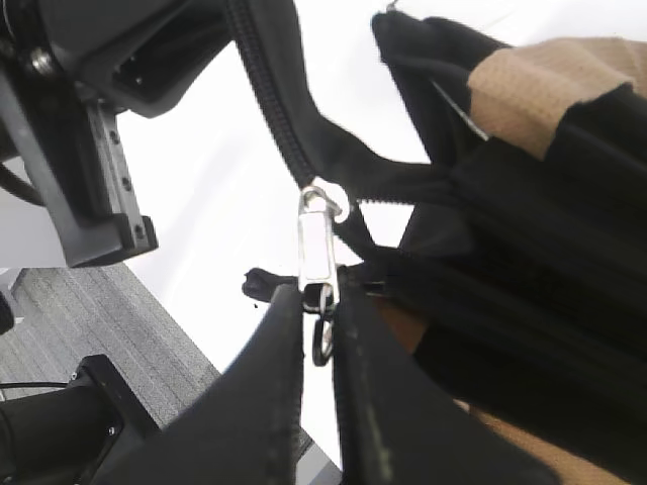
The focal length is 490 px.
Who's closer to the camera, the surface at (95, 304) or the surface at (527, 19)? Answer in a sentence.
In the depth comparison of the surface at (95, 304) and the surface at (527, 19), the closer one is the surface at (527, 19).
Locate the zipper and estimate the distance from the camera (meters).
(315, 237), 0.116 m
